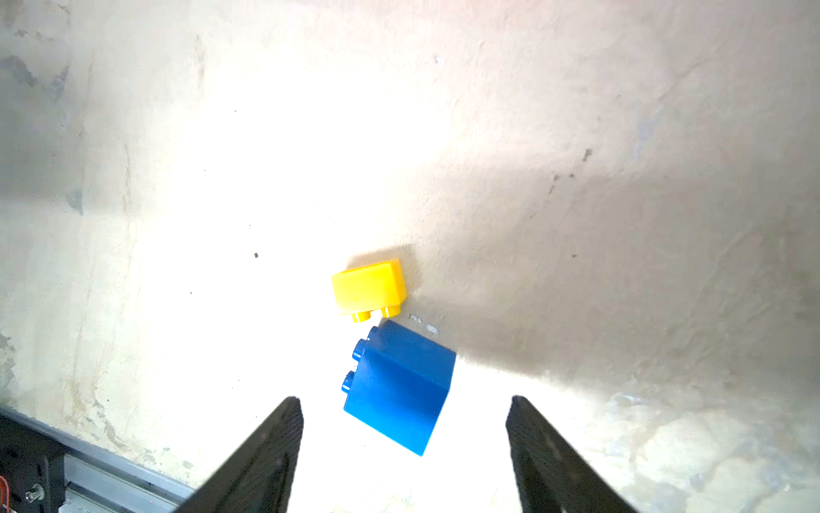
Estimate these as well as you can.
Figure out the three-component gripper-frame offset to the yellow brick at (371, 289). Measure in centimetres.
1.5 centimeters to the left, then 1.3 centimeters up, then 5.2 centimeters forward
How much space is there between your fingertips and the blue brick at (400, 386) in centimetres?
about 2.5 centimeters
